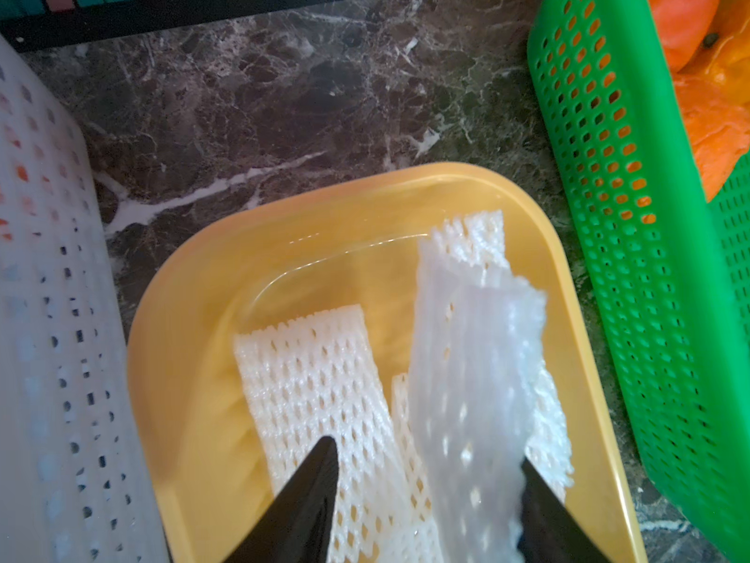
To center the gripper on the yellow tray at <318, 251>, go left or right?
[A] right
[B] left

[B] left

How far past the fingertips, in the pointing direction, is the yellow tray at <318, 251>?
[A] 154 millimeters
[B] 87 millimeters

[B] 87 millimeters

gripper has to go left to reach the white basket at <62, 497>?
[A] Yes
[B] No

[A] Yes

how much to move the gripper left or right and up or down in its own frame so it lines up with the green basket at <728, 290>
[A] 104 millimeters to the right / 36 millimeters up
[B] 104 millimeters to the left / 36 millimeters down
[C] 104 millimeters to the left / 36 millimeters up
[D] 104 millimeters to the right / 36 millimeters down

[A] 104 millimeters to the right / 36 millimeters up

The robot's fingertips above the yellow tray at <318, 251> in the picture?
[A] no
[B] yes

[A] no

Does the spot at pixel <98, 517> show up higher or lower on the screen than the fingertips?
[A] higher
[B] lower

[B] lower

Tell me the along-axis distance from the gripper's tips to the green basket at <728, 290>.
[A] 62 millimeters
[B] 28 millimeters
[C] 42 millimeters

[B] 28 millimeters

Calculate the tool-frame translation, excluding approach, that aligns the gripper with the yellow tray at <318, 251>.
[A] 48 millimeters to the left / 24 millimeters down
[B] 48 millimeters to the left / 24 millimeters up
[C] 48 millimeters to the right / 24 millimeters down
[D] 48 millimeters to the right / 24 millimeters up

[B] 48 millimeters to the left / 24 millimeters up

